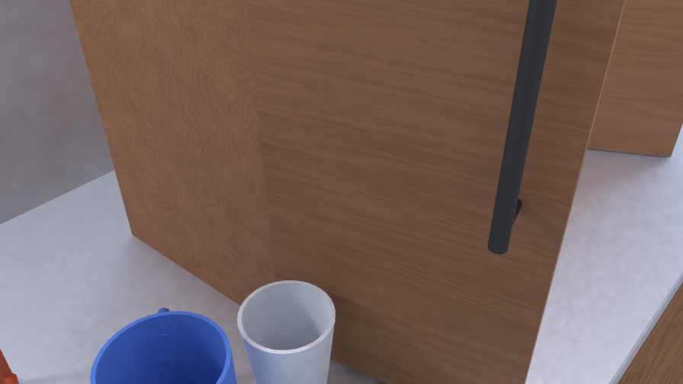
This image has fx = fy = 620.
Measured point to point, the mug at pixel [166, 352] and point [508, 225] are 0.256 meters apart.
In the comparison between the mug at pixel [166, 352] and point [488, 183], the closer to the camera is point [488, 183].
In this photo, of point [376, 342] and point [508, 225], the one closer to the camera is point [508, 225].
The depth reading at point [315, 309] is 0.466 meters.
